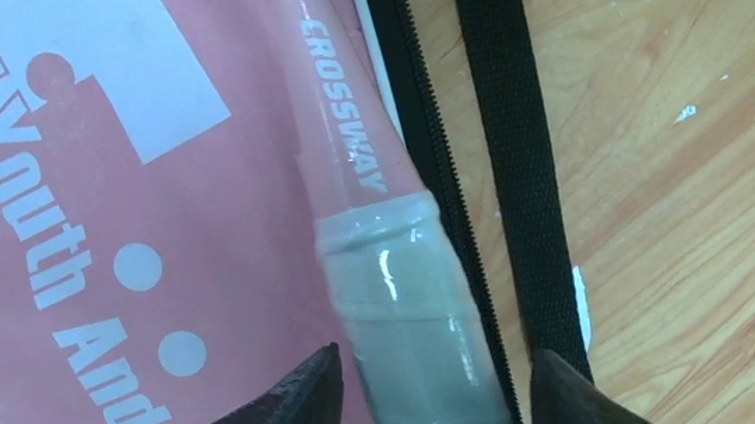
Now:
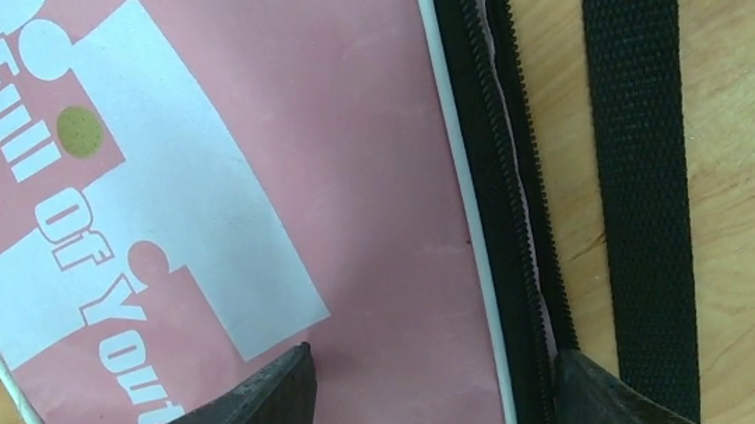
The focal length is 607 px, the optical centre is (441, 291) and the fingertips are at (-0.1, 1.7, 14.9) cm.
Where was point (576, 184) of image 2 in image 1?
out of view
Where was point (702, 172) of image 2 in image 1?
out of view
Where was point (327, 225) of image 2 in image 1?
[225, 26]
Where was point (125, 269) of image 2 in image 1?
[21, 86]
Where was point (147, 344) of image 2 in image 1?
[42, 165]
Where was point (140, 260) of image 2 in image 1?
[40, 75]
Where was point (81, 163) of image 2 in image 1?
out of view
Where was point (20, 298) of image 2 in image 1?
out of view
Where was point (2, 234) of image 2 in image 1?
out of view
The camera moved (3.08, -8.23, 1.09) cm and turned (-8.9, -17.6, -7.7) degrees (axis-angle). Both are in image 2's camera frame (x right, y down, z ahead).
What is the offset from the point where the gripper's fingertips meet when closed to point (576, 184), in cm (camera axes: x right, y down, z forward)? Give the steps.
Match in image 1: out of view, so can't triangulate
Estimated depth ≈ 13.8 cm
Right of the camera = (x - centre x) * depth / focal length = (576 - 441) * 13.8 / 607 = 3.1 cm
Down from the camera = (y - centre y) * depth / focal length = (184 - 291) * 13.8 / 607 = -2.4 cm
Offset = (right, down, depth) - fingertips = (3.1, -2.4, 13.8) - (-0.1, 1.7, 14.9) = (3.2, -4.1, -1.1) cm
Would the fingertips close on that exact spot? no
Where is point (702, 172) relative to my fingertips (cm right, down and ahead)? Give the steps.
Match in image 1: out of view, so can't triangulate
Estimated depth ≈ 13.1 cm
Right of the camera = (x - centre x) * depth / focal length = (702 - 441) * 13.1 / 607 = 5.6 cm
Down from the camera = (y - centre y) * depth / focal length = (172 - 291) * 13.1 / 607 = -2.6 cm
Offset = (right, down, depth) - fingertips = (5.6, -2.6, 13.1) - (-0.1, 1.7, 14.9) = (5.7, -4.3, -1.8) cm
Would the fingertips close on that exact spot? no
